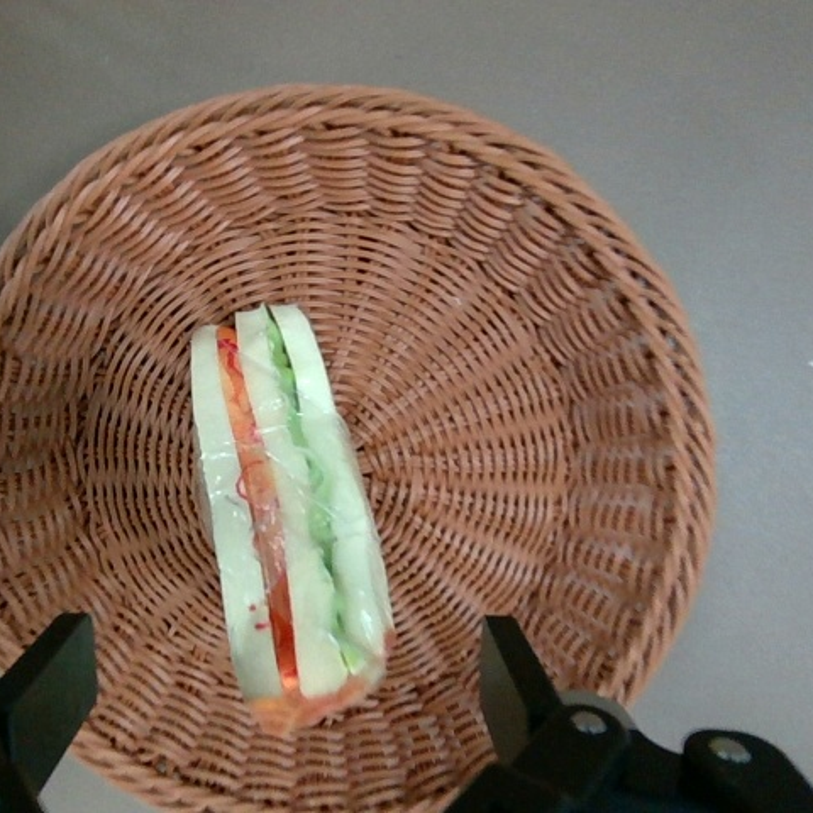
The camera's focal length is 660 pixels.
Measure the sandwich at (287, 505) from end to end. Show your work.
Actual span: about 15.0 cm
Endpoints: (251, 311), (326, 713)
Apparent span = sqrt((326 - 251)^2 + (713 - 311)^2) = 409 px
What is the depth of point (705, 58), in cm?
27.8
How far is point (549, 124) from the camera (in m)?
0.282
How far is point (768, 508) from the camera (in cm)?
30.1
